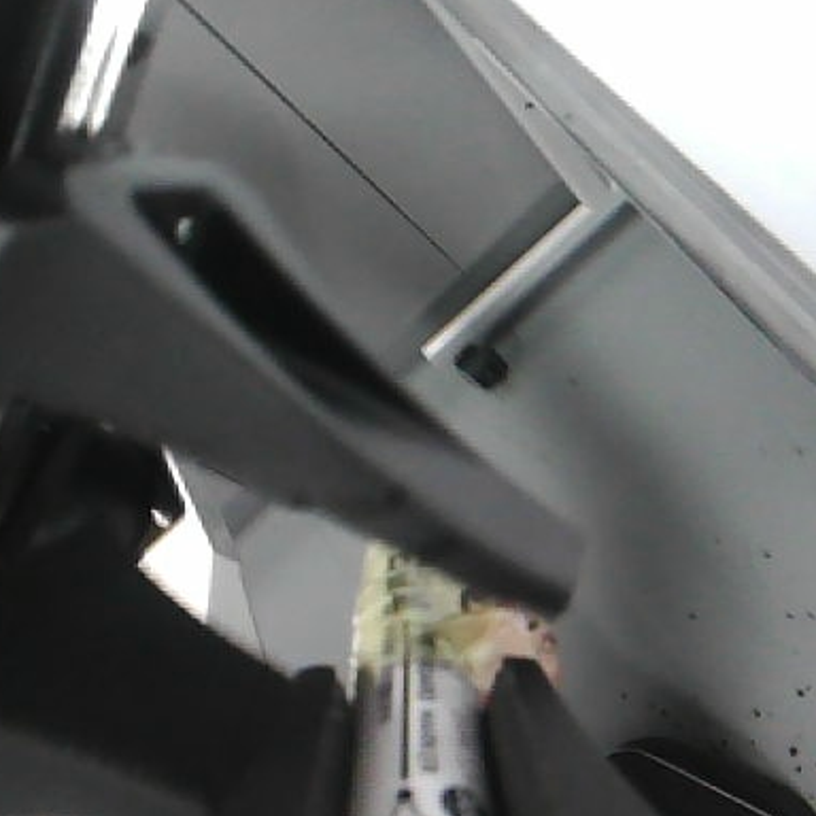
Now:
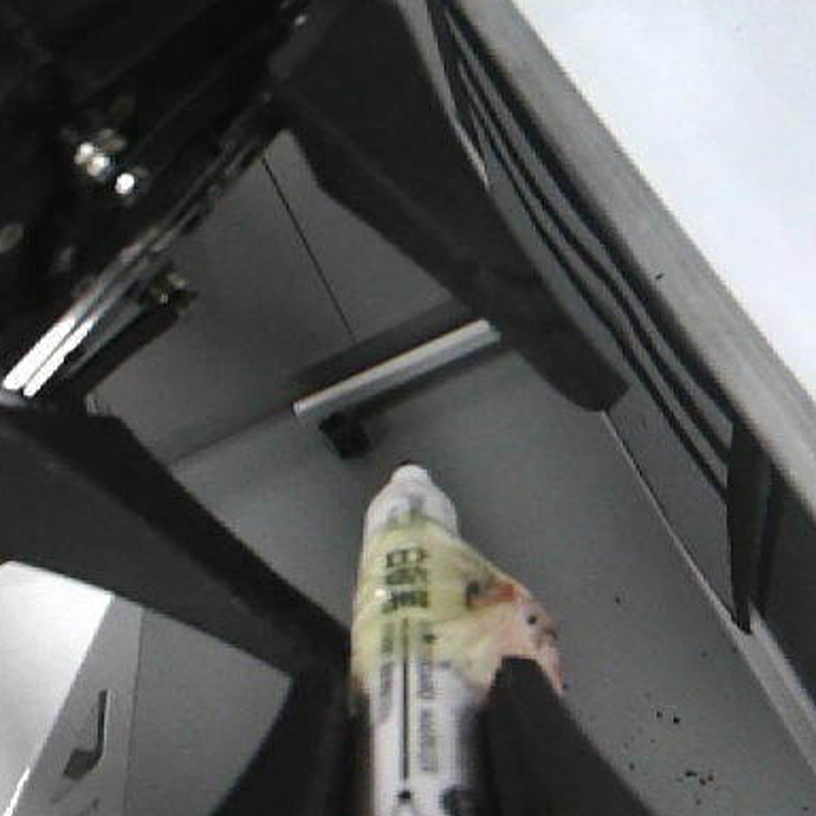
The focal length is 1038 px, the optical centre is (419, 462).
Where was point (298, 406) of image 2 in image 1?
[427, 351]
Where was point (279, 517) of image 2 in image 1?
hidden
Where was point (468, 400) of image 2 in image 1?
[591, 294]
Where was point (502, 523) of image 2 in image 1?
[656, 407]
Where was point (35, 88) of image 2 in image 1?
out of view
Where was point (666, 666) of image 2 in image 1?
out of view
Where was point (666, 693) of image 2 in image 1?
out of view
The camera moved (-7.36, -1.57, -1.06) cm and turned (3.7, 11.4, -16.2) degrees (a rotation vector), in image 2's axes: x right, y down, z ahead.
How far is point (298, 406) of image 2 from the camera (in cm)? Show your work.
In image 1: (427, 351)
Lens distortion: small
With the camera's turn undone = (427, 351) rotated by (-3.7, -11.4, 16.2) degrees = (243, 394)
Disparity in x = 243 − 298 = -55 px
Pixels from centre = 243 − 419 = -176 px
Depth = (focal length × move right − pixels from centre × move ahead) / disparity = (1038 × (-7.36) − (-176) × (-1.06)) / (-55) = (-7639.68 − 186.56) / (-55) = -7826.24 / (-55) = 142.3 cm
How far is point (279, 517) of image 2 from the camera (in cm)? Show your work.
In image 1: hidden, so can't triangulate
Estimated depth ≈ 140.8 cm
